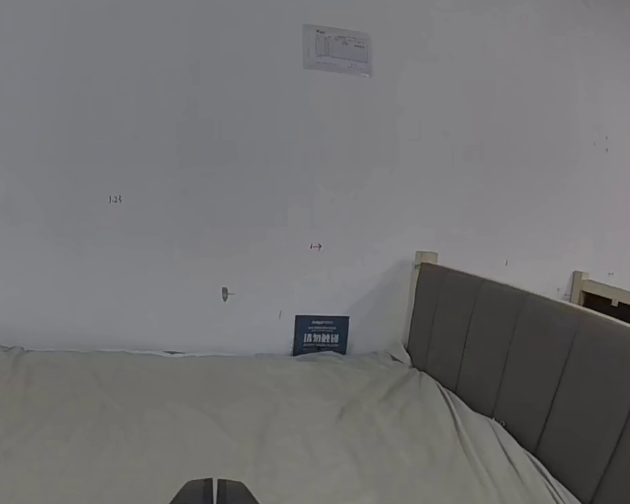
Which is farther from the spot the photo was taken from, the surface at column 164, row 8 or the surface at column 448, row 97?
The surface at column 448, row 97.
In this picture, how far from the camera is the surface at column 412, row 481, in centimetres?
54.3 centimetres.
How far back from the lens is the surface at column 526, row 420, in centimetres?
61.8 centimetres.
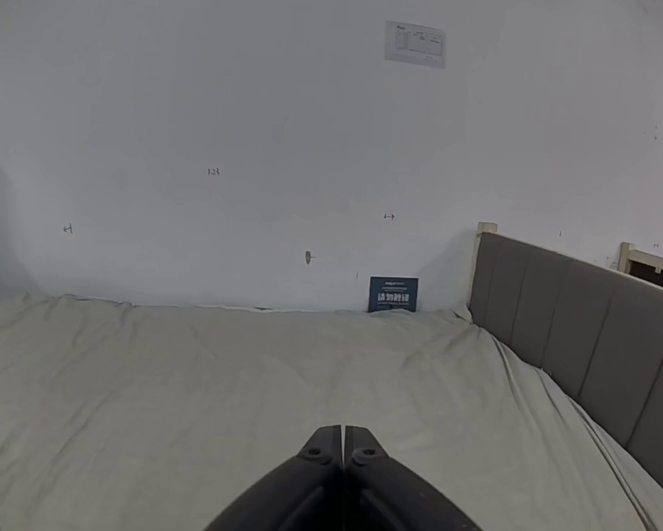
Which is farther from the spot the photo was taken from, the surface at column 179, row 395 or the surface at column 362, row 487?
The surface at column 179, row 395.
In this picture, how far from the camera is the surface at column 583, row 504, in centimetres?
32.2 centimetres.
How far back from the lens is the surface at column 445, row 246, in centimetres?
120.2 centimetres.
